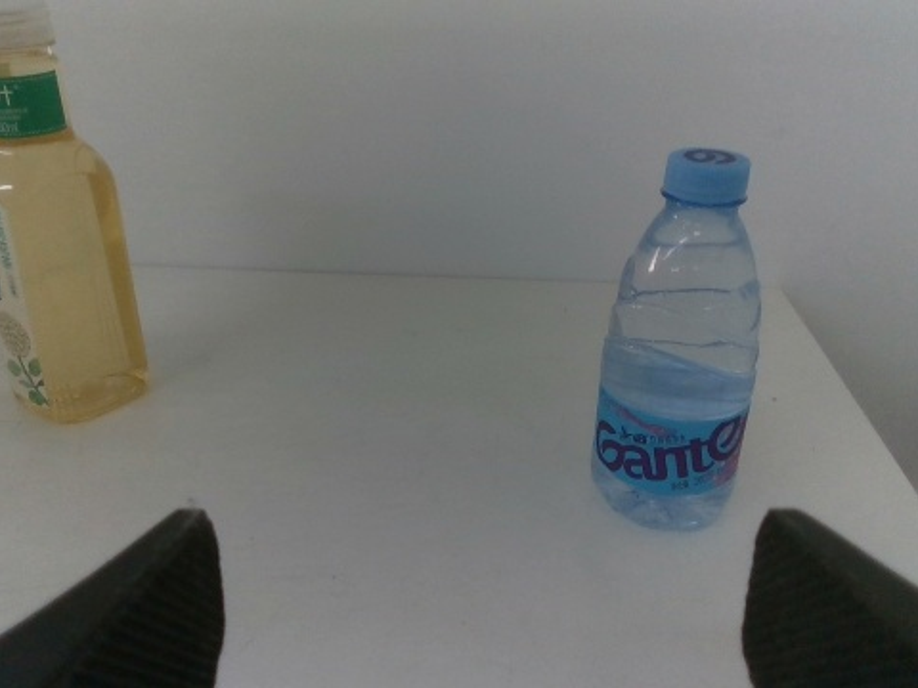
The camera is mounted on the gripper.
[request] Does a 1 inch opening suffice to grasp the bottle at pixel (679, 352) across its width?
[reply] No.
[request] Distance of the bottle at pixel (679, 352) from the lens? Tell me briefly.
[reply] In camera coordinates, the bottle at pixel (679, 352) has a depth of 0.351 metres.
